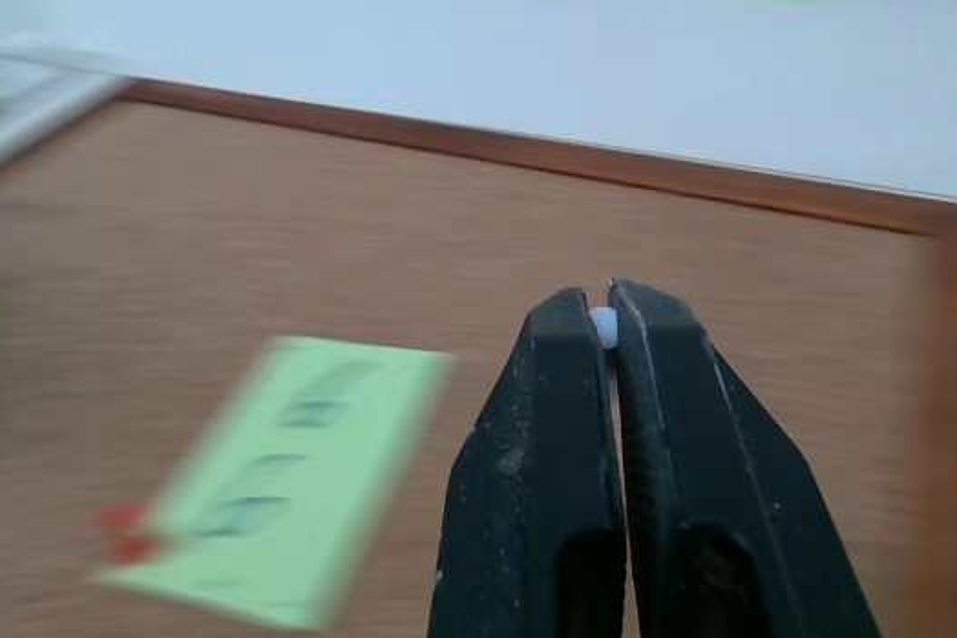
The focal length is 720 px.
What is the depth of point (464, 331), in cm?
21.1
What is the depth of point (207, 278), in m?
0.243
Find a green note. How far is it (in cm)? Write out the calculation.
Location: (269, 512)
Opposite edges: (211, 607), (335, 342)
Span in pixels = √((335 − 211)² + (607 − 342)²) = 293 px
Actual span ≈ 7.5 cm
Depth = focal length × actual span ÷ span in pixels = 720 × 7.5 ÷ 293 = 18.4 cm
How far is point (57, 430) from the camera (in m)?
0.199
